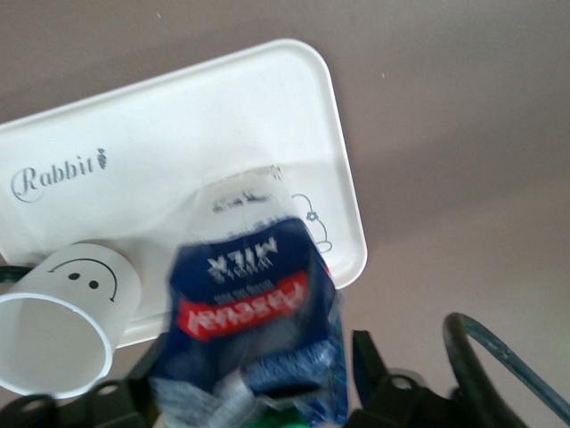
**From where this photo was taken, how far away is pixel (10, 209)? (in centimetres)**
29

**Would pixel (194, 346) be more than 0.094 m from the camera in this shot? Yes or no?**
Yes

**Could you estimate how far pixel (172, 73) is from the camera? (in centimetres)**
26

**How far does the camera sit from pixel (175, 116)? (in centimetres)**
27

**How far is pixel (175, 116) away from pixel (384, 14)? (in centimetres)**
18

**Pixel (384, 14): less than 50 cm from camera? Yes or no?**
Yes

